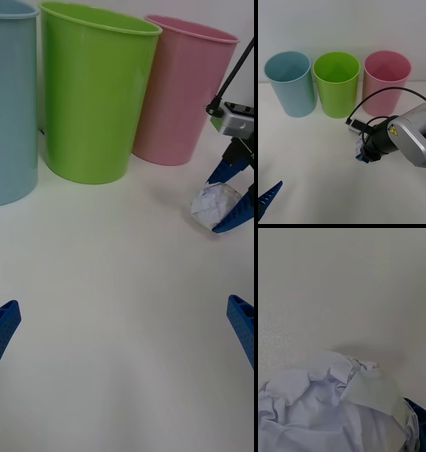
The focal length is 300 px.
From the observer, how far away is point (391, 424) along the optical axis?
9.9cm

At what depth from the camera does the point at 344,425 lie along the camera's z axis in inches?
3.73

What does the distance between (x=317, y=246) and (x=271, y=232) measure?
2.6cm

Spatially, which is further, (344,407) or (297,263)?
(297,263)

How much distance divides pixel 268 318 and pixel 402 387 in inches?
3.11

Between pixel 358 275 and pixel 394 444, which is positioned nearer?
pixel 394 444

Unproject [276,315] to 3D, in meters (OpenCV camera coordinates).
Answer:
(-0.035, -0.013, 0.158)

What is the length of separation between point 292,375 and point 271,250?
8.0 cm

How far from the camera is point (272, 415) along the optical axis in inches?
3.95

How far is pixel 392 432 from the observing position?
9.9 centimetres

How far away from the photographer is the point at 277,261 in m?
0.158

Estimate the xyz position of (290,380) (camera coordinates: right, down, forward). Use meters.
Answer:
(-0.018, 0.014, 0.107)

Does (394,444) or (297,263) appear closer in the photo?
(394,444)

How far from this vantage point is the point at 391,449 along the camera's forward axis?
0.315 ft

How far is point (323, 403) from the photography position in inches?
3.95

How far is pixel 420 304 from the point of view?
0.162m

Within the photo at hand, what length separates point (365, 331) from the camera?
0.526 feet

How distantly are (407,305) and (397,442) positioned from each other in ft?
0.271

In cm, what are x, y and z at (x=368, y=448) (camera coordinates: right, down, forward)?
(0.8, 3.3, 9.3)

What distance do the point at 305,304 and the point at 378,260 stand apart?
0.045 meters
